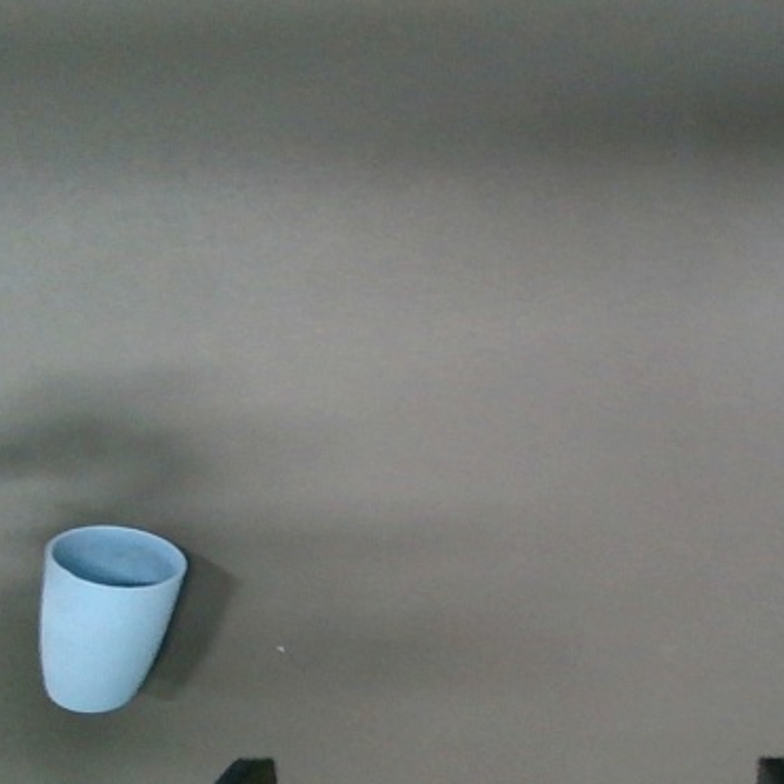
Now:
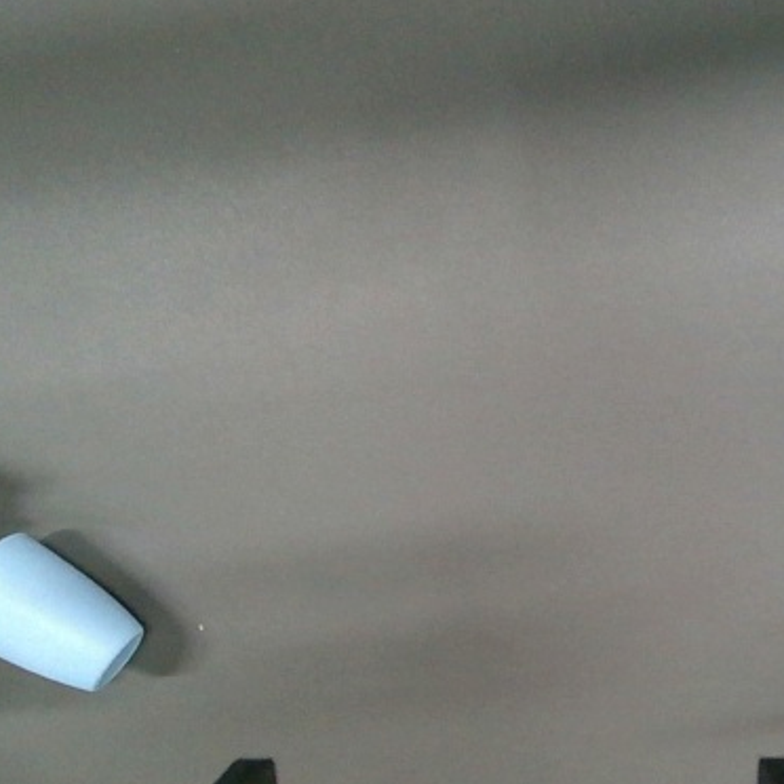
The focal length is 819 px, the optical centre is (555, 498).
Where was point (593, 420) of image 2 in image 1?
[738, 482]
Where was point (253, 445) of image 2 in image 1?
[368, 466]
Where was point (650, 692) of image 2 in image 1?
[755, 771]
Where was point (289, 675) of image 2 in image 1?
[371, 710]
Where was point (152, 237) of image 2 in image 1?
[291, 234]
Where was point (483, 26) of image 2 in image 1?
[682, 56]
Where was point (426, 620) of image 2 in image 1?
[528, 670]
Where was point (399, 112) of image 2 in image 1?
[577, 135]
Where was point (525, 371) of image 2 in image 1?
[674, 423]
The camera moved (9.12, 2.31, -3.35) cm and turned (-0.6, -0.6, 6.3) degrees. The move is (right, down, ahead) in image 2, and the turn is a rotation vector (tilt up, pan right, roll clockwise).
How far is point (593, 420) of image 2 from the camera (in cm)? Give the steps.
Match in image 1: (738, 482)
Lens distortion: small
Without the rotation = (738, 482) rotated by (0.6, 0.6, -6.3) degrees = (744, 453)
Shift in x = 744 - 593 = 151 px
Pixels from centre = 744 - 555 = 189 px
Depth = (focal length * move right - pixels from centre * move ahead) / shift = (819 * 9.12 - 189 * (-3.35)) / 151 = (7469.28 - (-633.15)) / 151 = 8102.43 / 151 = 53.7 cm
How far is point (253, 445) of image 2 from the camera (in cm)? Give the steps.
Match in image 1: (368, 466)
Lens distortion: small
Without the rotation = (368, 466) rotated by (0.6, 0.6, -6.3) degrees = (374, 478)
Shift in x = 374 - 253 = 121 px
Pixels from centre = 374 - 555 = -181 px
Depth = (focal length * move right - pixels from centre * move ahead) / shift = (819 * 9.12 - (-181) * (-3.35)) / 121 = (7469.28 - 606.35) / 121 = 6862.93 / 121 = 56.7 cm
